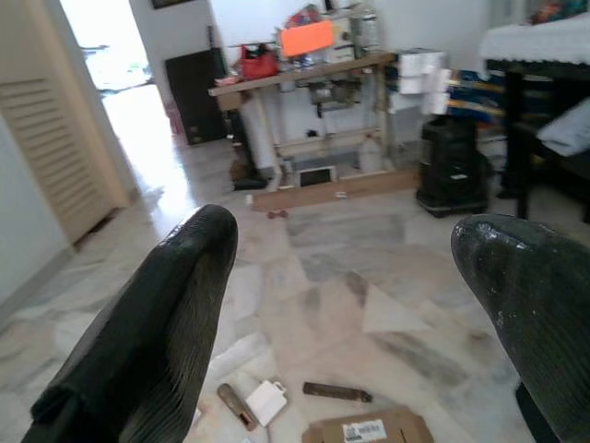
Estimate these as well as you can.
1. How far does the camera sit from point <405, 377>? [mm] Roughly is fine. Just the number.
1006
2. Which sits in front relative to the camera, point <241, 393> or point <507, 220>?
point <507, 220>
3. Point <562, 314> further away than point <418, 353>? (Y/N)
N
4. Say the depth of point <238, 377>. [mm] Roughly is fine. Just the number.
1108
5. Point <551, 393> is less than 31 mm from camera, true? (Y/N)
N
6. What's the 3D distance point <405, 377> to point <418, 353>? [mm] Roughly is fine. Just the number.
95
